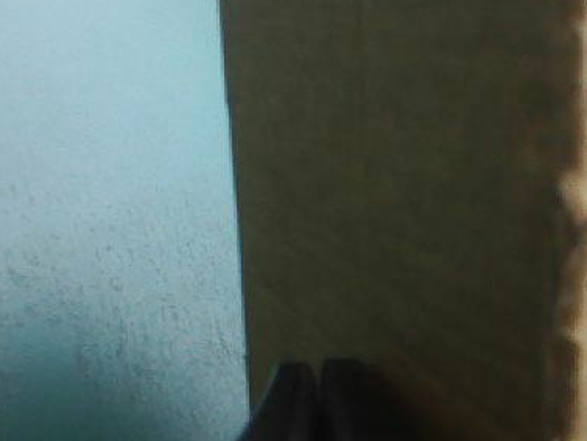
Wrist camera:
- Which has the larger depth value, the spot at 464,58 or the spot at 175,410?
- The spot at 175,410, it's more distant.
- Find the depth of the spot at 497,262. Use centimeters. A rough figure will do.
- That's 8 centimetres.
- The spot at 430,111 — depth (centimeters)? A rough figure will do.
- 9 centimetres or so.
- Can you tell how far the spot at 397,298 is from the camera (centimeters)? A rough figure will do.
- I'd say 10 centimetres.
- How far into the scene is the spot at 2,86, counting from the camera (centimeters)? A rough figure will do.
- The spot at 2,86 sits about 47 centimetres away.
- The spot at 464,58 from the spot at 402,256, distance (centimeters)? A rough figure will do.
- It comes to 3 centimetres.
